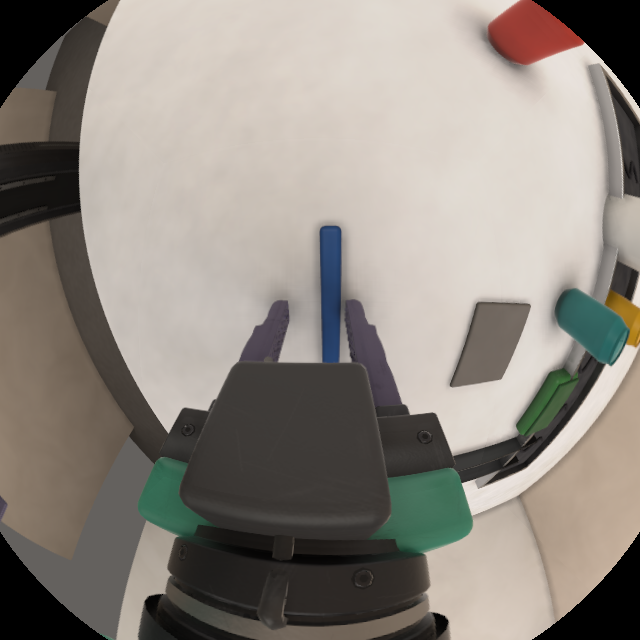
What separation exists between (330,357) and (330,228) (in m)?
0.103

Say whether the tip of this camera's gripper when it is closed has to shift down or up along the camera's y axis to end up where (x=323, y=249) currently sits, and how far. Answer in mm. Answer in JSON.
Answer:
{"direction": "up", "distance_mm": 40}

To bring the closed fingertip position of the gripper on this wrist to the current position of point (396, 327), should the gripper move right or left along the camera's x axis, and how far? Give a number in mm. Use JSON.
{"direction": "right", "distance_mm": 66}

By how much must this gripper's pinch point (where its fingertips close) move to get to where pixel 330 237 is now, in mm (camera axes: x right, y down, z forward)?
(9, -47, -23)

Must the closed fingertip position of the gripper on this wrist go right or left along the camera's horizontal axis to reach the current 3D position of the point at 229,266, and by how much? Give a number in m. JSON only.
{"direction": "left", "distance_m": 0.067}

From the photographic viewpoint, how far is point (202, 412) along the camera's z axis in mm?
62

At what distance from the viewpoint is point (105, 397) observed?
4.328 ft

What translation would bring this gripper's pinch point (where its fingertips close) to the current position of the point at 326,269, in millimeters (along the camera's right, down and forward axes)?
(7, -28, -12)

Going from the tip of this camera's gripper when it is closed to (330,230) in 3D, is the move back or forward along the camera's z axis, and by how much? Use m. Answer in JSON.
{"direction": "back", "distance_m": 0.025}

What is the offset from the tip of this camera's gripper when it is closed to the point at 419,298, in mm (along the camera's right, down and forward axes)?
(82, -10, 5)

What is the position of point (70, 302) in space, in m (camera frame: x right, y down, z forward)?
(-1.830, -0.128, 0.978)

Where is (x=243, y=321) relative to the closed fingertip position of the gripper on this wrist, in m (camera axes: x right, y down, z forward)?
(-0.061, 0.008, 0.017)

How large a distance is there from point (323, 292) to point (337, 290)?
1.0 cm

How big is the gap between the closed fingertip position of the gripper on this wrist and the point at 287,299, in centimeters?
2.5

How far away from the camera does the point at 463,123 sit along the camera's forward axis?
10.4 cm

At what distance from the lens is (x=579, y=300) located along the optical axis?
133 millimetres

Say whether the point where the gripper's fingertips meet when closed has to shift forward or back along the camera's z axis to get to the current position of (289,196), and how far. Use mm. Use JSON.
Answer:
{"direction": "back", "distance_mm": 28}

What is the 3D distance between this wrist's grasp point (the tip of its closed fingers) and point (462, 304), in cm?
12.7

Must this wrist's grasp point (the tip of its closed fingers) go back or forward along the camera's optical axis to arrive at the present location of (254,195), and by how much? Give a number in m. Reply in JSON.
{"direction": "back", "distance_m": 0.029}
